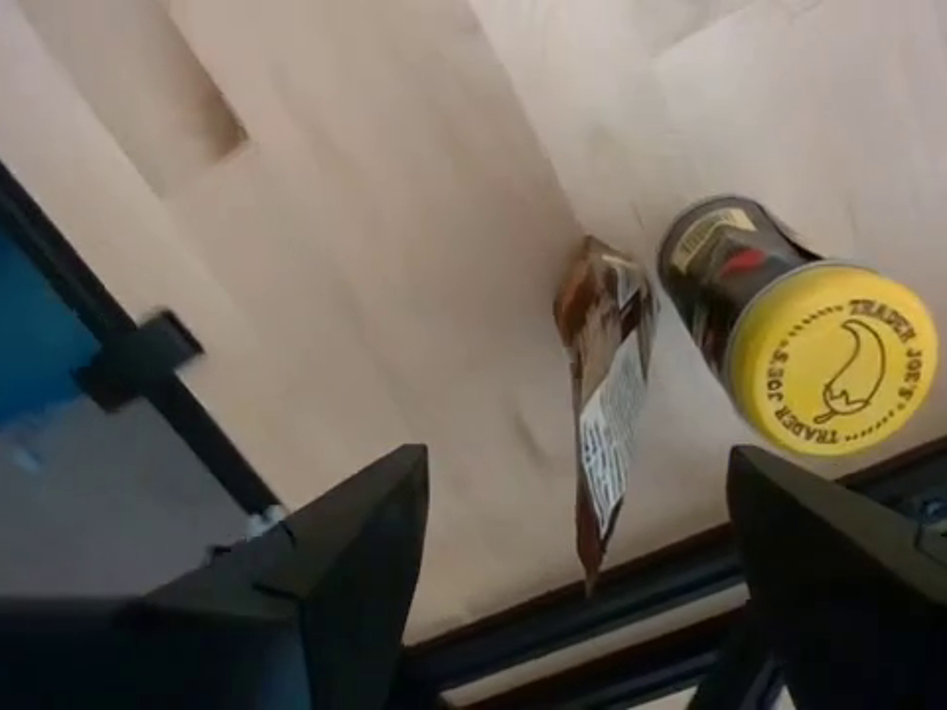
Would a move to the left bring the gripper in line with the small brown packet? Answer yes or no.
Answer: no
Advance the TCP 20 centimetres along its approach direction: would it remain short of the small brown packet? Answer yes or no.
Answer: no
